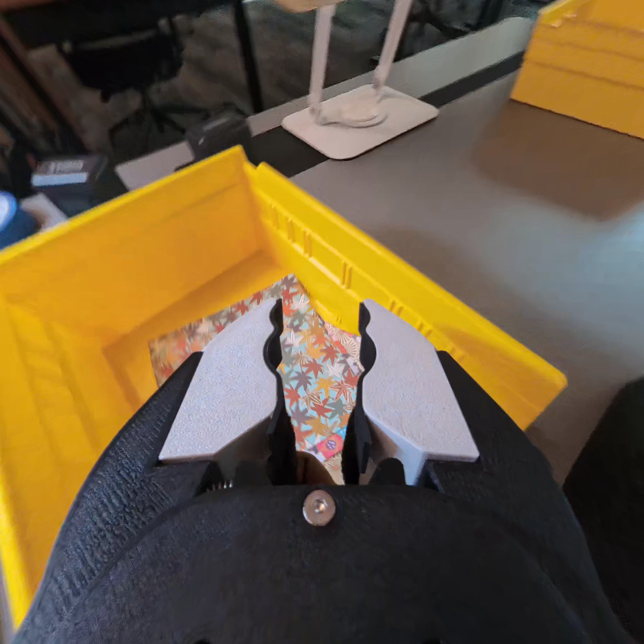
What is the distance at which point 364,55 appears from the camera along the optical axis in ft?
7.87

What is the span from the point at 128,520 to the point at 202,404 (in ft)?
0.09

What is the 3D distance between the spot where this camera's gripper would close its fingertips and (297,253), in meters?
0.11

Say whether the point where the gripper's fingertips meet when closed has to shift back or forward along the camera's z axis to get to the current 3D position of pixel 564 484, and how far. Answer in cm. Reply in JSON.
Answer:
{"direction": "forward", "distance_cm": 4.4}

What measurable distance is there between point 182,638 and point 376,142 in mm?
496

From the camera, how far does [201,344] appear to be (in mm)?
249

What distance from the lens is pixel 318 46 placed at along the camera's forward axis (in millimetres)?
351

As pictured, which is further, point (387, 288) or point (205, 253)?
point (205, 253)

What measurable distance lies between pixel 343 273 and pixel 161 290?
18.0 cm

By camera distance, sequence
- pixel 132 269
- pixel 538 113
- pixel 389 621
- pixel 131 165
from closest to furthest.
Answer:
pixel 389 621, pixel 132 269, pixel 131 165, pixel 538 113

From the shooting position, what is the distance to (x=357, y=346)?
0.768ft

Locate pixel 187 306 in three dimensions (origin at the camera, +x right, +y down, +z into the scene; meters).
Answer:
(-0.136, -0.015, 0.273)

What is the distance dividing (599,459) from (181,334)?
340 mm

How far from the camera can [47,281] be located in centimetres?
19.7

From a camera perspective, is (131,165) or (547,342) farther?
(131,165)

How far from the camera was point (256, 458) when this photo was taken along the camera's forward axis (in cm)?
6.9

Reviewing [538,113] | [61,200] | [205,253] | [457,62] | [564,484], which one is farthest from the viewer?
[457,62]

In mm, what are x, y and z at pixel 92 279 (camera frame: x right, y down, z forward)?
(-184, -34, 216)

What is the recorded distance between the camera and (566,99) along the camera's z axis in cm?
42.0

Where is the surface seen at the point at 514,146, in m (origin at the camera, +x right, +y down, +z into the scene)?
(0.284, -0.259, 0.398)

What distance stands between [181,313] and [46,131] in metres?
1.91

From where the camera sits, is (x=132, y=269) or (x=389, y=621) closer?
(x=389, y=621)

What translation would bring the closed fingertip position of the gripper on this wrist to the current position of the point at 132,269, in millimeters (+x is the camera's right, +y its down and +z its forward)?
(-161, -35, 88)

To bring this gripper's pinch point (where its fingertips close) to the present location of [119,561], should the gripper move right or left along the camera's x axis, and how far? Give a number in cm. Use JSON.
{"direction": "left", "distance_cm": 3.2}

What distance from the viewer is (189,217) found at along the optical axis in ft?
0.78

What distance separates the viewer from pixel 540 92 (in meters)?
0.44

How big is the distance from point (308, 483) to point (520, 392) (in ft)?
0.46
